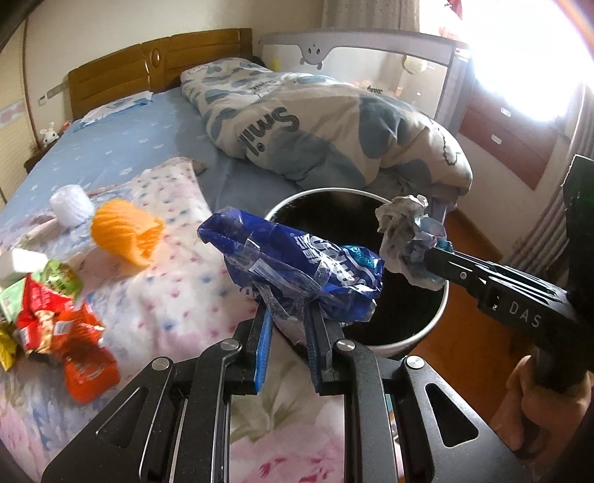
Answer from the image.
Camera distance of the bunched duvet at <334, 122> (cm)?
36.3 cm
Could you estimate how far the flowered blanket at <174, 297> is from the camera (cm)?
18.6 cm
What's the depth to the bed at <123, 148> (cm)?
63.6 cm
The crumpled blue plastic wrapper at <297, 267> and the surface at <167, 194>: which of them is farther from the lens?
the surface at <167, 194>
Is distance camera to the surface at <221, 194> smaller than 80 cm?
yes
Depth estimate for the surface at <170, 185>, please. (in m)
0.313 m
